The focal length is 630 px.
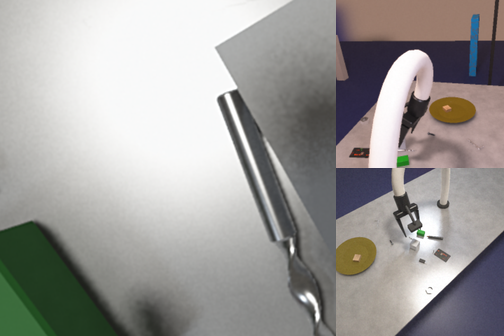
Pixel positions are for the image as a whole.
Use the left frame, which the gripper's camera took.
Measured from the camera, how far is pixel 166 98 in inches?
6.13

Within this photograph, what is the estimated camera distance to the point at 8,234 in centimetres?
15.0

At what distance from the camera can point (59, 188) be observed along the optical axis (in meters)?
0.16

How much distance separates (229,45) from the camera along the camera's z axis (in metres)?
0.11

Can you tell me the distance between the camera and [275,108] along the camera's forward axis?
4.43 inches

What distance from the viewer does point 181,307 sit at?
0.16m
